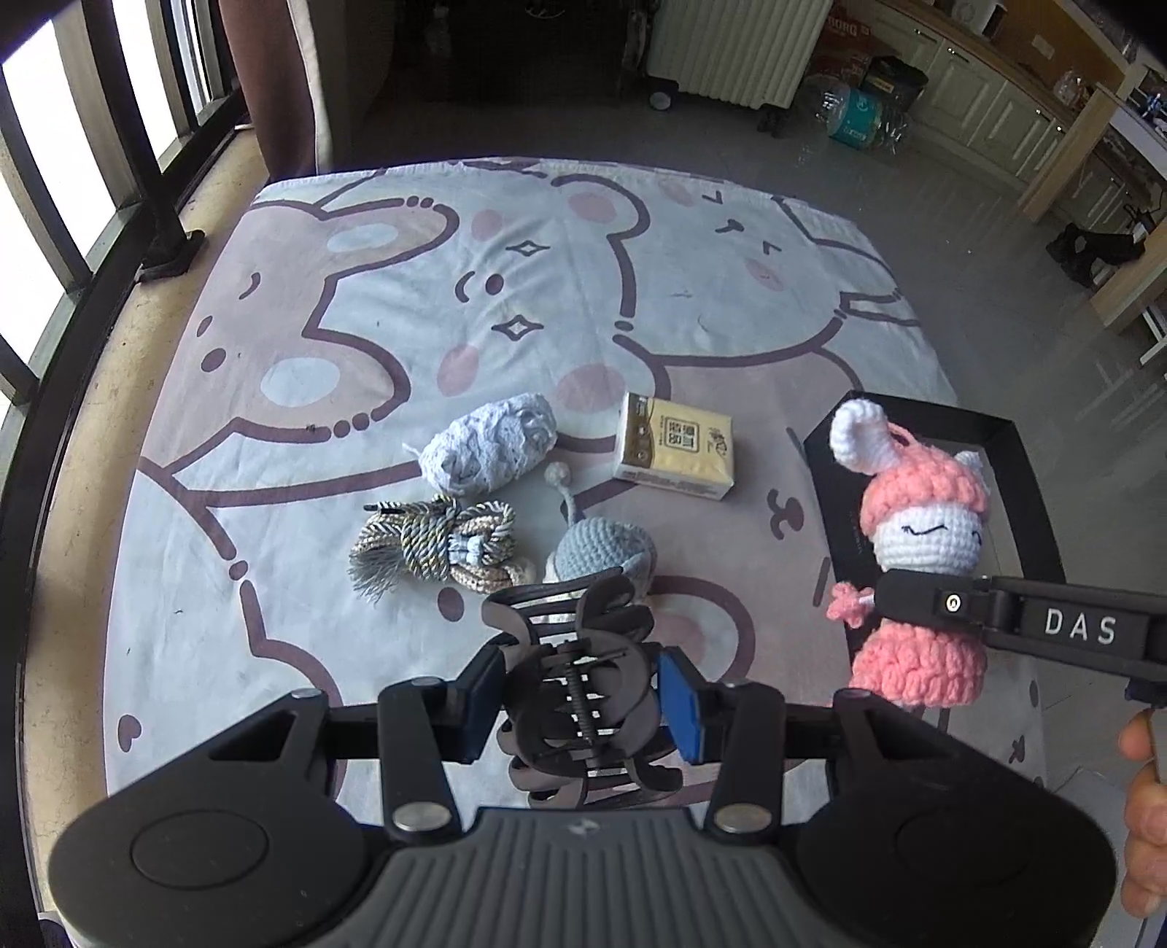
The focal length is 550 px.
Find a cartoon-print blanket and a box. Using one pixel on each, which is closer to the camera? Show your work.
Cartoon-print blanket: pixel (366, 308), depth ≈ 38.2 cm
Box: pixel (670, 445), depth ≈ 33.2 cm
Depths: 33.2 < 38.2
Closer to the camera: box
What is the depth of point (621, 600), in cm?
16.8
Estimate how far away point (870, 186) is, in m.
0.976
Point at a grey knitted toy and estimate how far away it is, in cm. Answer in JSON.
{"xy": [593, 545], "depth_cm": 27.3}
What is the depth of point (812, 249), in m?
0.496
